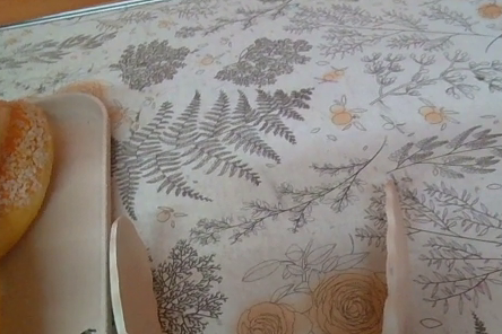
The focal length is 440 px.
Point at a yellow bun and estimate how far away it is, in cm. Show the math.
Pixel: (18, 181)
Edges: (8, 251), (29, 102)
Size in the image = sqrt((29 - 8)**2 + (251 - 102)**2) = 150 px
Actual size ~ 8.1 cm
Distance = focal length * actual size / size in the image = 440 * 8.1 / 150 = 23.8 cm
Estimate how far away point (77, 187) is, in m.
0.258
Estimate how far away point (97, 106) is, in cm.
29.3
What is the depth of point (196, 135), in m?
0.281
